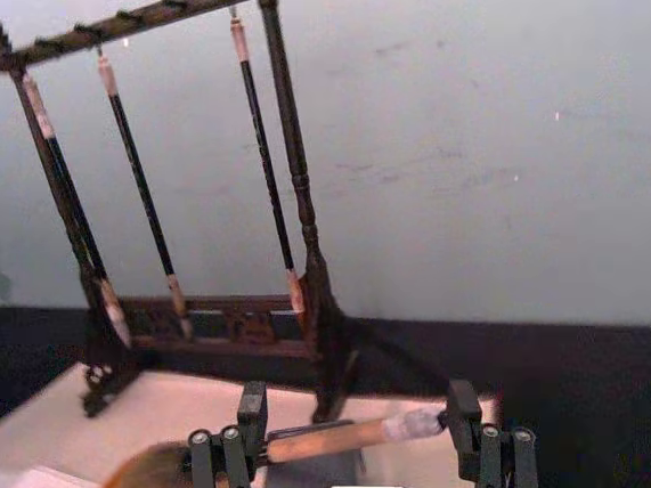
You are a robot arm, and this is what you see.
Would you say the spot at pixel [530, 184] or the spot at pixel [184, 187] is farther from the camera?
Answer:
The spot at pixel [184, 187]
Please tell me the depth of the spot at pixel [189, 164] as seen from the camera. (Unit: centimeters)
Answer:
56.1 centimetres
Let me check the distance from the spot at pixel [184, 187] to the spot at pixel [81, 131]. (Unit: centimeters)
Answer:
16.8 centimetres
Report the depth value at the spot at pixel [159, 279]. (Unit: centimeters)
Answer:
66.4 centimetres
